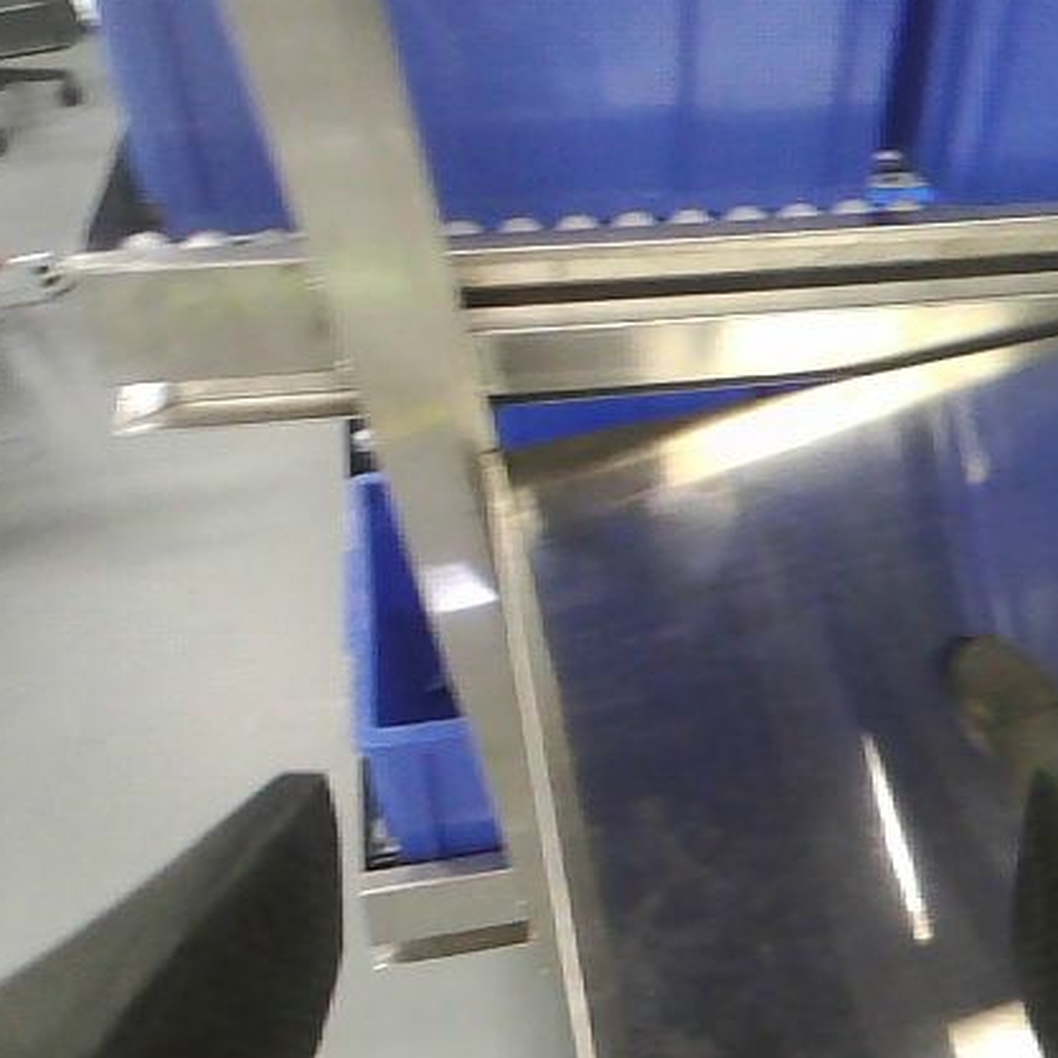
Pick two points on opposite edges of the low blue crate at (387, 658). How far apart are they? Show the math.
Actual size: about 28.2 cm
Opposite edges: (352, 551), (454, 857)
Size in pixels = sqrt((454 - 352)^2 + (857 - 551)^2) = 323 px
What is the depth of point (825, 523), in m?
0.625
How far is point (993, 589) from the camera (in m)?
0.575
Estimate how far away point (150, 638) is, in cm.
182.0
